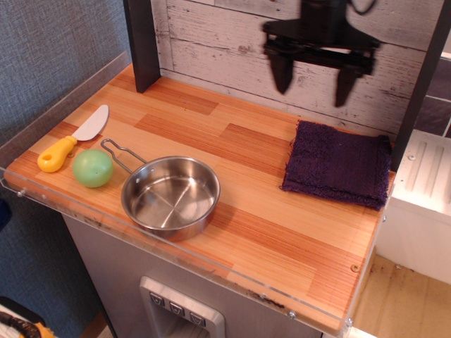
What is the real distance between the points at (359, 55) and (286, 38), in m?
0.068
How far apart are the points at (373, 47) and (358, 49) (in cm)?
1.2
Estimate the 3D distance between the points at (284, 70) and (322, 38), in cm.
5.3
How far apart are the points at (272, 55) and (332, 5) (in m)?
0.076
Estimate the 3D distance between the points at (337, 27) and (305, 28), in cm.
3.1
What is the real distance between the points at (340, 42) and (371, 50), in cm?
2.5
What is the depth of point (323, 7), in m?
0.334
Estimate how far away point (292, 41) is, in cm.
39.6
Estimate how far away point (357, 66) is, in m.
0.359
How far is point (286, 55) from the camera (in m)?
0.388
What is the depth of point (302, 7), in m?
0.342
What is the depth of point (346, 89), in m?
0.382
